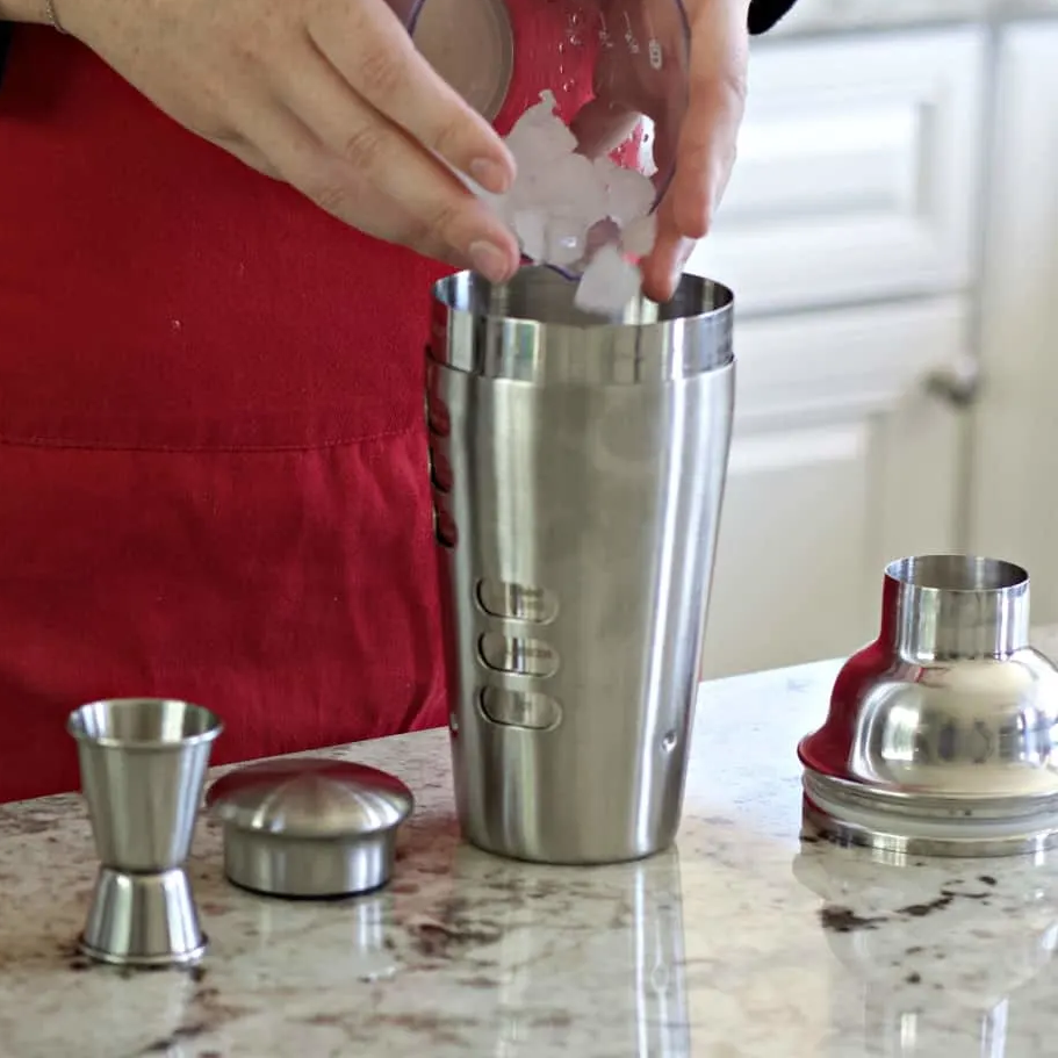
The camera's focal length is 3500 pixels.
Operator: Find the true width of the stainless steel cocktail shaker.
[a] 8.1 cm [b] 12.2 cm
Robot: [a] 8.1 cm
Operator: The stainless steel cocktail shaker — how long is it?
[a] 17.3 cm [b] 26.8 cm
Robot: [a] 17.3 cm
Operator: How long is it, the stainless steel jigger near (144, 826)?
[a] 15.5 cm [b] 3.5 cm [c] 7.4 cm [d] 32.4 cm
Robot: [c] 7.4 cm
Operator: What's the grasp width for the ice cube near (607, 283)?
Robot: 2.0 cm.
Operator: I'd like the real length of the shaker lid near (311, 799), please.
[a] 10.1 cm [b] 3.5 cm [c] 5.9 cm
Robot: [c] 5.9 cm
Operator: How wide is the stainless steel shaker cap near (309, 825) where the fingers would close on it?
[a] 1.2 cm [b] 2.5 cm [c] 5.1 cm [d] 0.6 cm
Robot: [c] 5.1 cm
